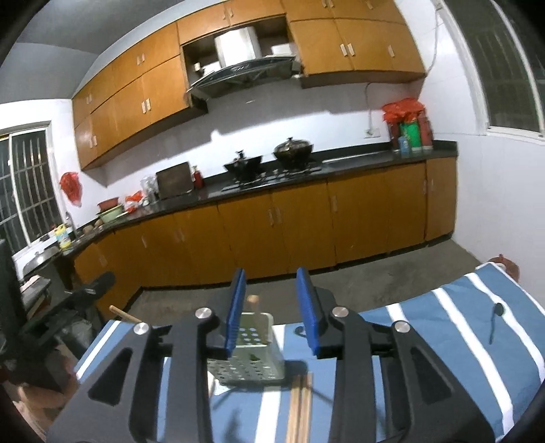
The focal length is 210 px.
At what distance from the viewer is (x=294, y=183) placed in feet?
4.398

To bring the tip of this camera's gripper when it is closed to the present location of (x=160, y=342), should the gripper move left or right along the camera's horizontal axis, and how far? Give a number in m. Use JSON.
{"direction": "left", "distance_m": 0.046}

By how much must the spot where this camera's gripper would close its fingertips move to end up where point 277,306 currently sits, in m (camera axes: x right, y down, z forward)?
(0.040, 0.543, 1.226)

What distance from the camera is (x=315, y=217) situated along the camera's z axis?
4.636ft

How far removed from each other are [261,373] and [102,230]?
6.481 feet

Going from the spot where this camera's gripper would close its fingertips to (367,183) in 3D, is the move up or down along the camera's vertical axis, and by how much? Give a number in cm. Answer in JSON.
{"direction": "up", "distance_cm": 29.7}

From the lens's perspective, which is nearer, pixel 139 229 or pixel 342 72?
pixel 342 72

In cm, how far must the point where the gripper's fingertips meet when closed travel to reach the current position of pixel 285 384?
29.2

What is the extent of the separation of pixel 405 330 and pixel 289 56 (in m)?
1.628

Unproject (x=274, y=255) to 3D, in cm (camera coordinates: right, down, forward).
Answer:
(2.4, 24.8, 154.0)

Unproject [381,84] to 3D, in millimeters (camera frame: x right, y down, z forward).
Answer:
(1057, -1327, 1484)

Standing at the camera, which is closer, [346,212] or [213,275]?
[346,212]

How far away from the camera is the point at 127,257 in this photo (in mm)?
1685

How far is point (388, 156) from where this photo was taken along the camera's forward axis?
4.608 feet

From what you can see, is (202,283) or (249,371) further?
(202,283)

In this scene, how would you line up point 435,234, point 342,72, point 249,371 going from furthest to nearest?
point 435,234 → point 342,72 → point 249,371

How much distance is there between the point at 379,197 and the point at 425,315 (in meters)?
1.151

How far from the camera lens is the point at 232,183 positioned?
1688 millimetres

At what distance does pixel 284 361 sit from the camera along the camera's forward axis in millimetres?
326

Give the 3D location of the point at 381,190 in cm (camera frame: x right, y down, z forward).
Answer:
(76.4, -22.2, 130.4)

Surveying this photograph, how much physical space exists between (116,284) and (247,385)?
1861mm

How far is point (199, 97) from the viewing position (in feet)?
4.941

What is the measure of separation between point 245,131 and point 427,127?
5.513 ft

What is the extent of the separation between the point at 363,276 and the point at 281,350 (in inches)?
49.06

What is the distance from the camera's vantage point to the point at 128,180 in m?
2.012

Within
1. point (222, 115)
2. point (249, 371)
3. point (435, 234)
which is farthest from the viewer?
point (222, 115)

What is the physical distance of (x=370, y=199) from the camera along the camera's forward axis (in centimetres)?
133.6
